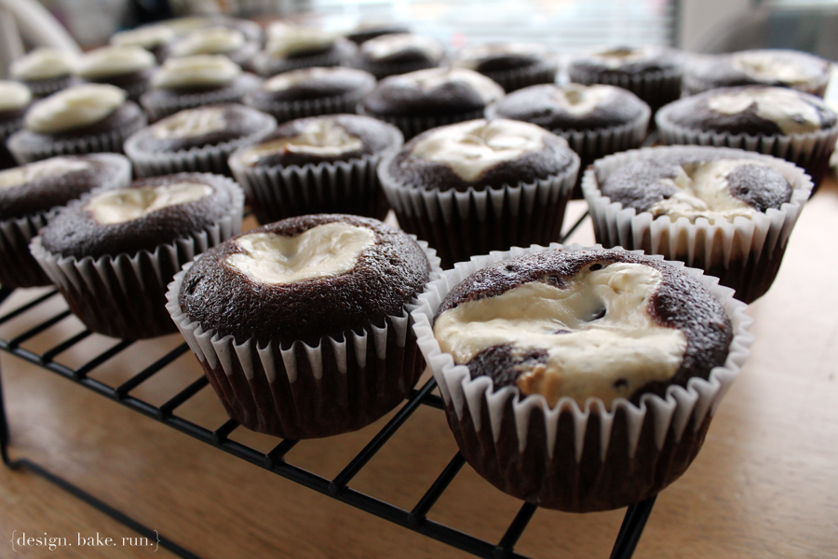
Can you tell how far the white paper cupcake liner at 571,431 is from the camera? Use cm.

approximately 15.7cm

Can you tell how far the white cream cheese topping at 585,339 is from the camera? Use cm.

approximately 16.8cm

Can you tell how far the cupcake at 580,371 is from the camera? Use cm.

approximately 15.9cm

I'm about to grab the cupcake at 580,371. How wide is it? Use cm.

approximately 6.5cm

Longest side of the white cream cheese topping at 585,339 — how long? Use cm.

approximately 5.5cm

